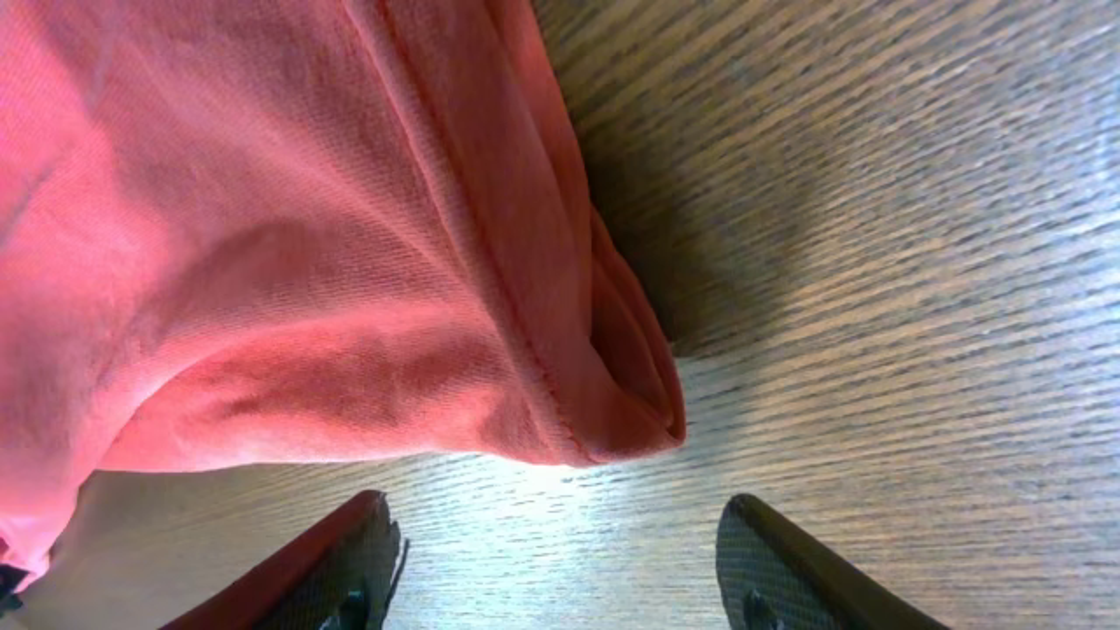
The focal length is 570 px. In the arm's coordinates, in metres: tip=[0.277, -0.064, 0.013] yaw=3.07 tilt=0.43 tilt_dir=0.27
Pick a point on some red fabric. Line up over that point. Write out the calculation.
Red fabric: at (317, 280)
Where the gripper would land: (604, 425)
Gap right in the image ≈ -0.052 m
Gap up in the image ≈ 0.029 m
Image right, in the arm's axes = (cos(yaw), sin(yaw)) = (cos(3.07), sin(3.07)) = (-0.997, 0.072)
Image up, in the arm's axes = (-sin(yaw), cos(yaw)) = (-0.072, -0.997)
Move = gap right × image right + gap up × image up = -0.052 × (-0.997, 0.072) + 0.029 × (-0.072, -0.997) = (0.050, -0.033) m
New position = tip + move = (0.277, -0.064) + (0.050, -0.033) = (0.327, -0.097) m
Distance to move = √(0.050² + (-0.033)²) = 0.060 m
Already lined up (within 0.02 m)? 0.060 ≥ 0.02, so no
